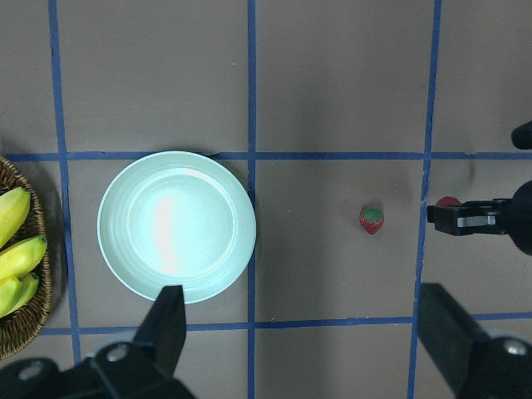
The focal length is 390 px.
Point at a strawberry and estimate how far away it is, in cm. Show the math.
Pixel: (371, 216)
Edge pixels: (362, 209), (380, 227)
Apparent size = √((380 − 362)² + (227 − 209)²) = 25 px
Physical size ≈ 3.2 cm
Depth = focal length × physical size ÷ apparent size = 390 × 3.2 ÷ 25 = 49.9 cm
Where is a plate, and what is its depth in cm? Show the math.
Pixel: (176, 215)
Edge pixels: (97, 219), (255, 234)
Apparent size = √((255 − 97)² + (234 − 219)²) = 159 px
Physical size ≈ 19.6 cm
Depth = focal length × physical size ÷ apparent size = 390 × 19.6 ÷ 159 = 48.1 cm
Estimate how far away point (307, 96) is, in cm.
50.3
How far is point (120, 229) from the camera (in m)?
0.496
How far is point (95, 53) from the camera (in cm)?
47.4
